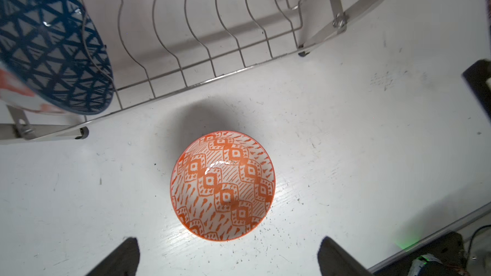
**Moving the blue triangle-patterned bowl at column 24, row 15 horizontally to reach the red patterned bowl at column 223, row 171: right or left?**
right

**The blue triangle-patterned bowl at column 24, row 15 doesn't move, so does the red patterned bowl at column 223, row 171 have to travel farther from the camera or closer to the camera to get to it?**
closer

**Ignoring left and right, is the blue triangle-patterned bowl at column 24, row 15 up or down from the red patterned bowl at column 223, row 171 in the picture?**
up

